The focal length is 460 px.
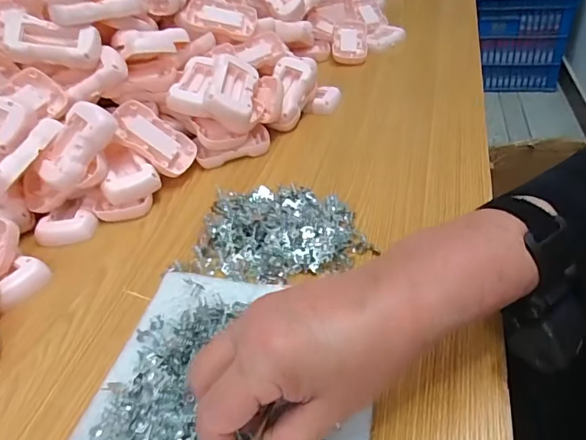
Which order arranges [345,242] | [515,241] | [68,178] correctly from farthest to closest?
[68,178] > [345,242] > [515,241]

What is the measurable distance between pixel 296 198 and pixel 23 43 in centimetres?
33.1

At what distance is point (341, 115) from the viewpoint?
2.059 feet

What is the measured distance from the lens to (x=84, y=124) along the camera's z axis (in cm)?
47.9

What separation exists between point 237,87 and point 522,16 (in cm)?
172.5

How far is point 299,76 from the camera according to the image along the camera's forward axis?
23.72 inches

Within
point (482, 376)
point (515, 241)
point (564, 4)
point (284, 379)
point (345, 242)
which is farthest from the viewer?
point (564, 4)

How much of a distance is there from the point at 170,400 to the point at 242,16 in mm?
526

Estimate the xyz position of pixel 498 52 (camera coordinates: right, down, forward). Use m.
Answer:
(0.890, -0.723, 1.925)

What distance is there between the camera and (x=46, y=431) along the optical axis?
1.086ft

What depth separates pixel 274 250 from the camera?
0.414 m

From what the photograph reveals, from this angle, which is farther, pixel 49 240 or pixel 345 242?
pixel 49 240

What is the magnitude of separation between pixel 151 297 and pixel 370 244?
0.636ft

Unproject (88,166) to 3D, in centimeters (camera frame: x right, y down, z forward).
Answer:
(-19.9, -5.3, 48.7)

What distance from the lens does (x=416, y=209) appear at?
45.1 cm

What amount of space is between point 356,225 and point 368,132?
177 mm

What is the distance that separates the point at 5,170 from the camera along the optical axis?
0.452 m

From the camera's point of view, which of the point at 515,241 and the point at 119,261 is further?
the point at 119,261

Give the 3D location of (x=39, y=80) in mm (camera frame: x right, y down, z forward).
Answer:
(-260, -144, 519)

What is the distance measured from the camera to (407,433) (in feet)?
0.924

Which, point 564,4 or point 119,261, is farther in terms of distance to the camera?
point 564,4

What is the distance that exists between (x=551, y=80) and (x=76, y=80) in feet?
6.975

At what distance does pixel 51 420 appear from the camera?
33.7cm
